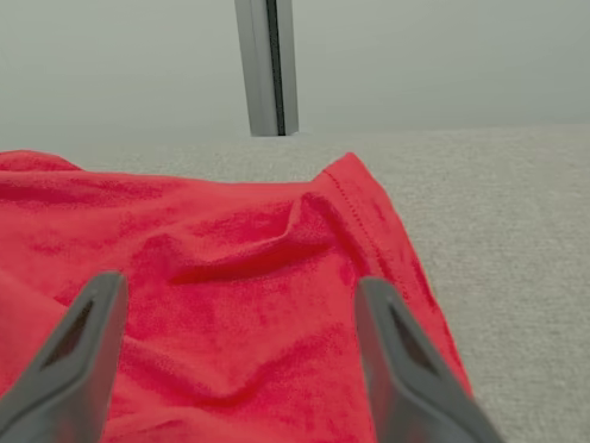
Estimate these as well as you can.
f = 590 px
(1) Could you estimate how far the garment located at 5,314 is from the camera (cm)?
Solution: Depth: 23.2 centimetres.
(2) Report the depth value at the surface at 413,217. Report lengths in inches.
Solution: Roughly 12.7 inches from the viewpoint.
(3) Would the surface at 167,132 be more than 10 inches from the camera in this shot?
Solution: Yes
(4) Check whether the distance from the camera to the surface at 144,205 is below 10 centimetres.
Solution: No
